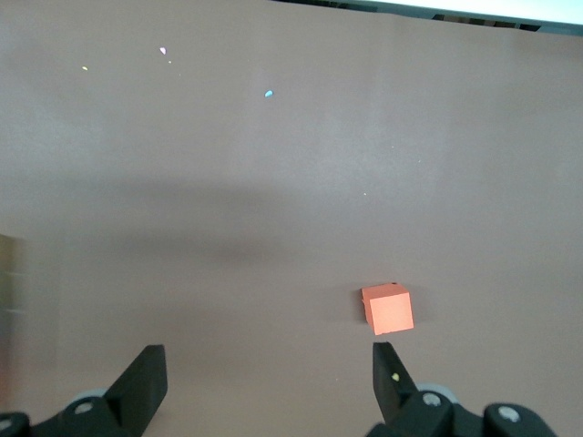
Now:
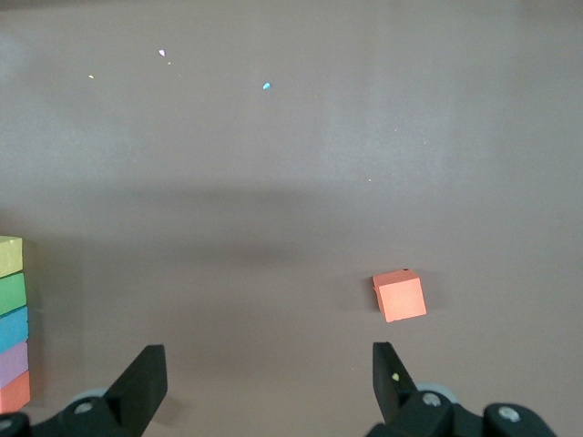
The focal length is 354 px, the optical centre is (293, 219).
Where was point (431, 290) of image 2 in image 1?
[417, 305]
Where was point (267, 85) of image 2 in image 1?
[269, 92]
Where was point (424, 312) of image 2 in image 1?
[411, 326]
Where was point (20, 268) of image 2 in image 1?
out of view
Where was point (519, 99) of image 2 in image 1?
[509, 126]
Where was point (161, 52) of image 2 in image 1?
[162, 50]
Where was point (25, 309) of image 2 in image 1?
out of view
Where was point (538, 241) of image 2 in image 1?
[519, 262]
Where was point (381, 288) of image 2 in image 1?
[371, 301]
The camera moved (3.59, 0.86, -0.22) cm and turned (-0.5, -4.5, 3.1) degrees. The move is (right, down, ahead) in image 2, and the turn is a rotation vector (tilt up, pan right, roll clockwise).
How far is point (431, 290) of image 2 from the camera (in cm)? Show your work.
In image 1: (417, 305)
Lens distortion: small
Without the rotation = (417, 305) rotated by (0.5, 4.5, -3.1) degrees = (453, 297)
Shift in x = 453 − 431 = 22 px
Pixels from centre = 453 − 293 = 160 px
Depth = (focal length × move right − pixels from centre × move ahead) ÷ shift = (354 × 3.59 − 160 × (-0.22)) ÷ 22 = (1270.86 − (-35.2)) ÷ 22 = 1306.06 ÷ 22 = 59.4 cm
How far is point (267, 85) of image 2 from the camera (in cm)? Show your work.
In image 1: (269, 92)
Lens distortion: small
Without the rotation = (269, 92) rotated by (0.5, 4.5, -3.1) degrees = (290, 90)
Shift in x = 290 − 267 = 23 px
Pixels from centre = 290 − 293 = -3 px
Depth = (focal length × move right − pixels from centre × move ahead) ÷ shift = (354 × 3.59 − (-3) × (-0.22)) ÷ 23 = (1270.86 − 0.66) ÷ 23 = 1270.2 ÷ 23 = 55.2 cm
